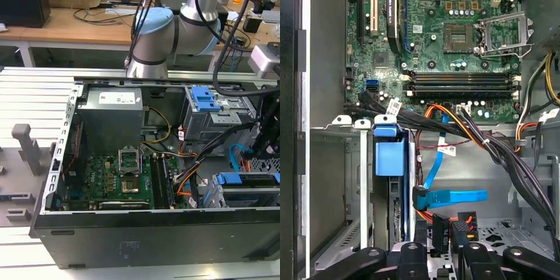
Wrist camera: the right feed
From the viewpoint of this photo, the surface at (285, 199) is 164 millimeters away.
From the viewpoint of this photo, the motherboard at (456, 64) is 326 millimeters away.
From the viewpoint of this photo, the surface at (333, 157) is 288 millimeters away.
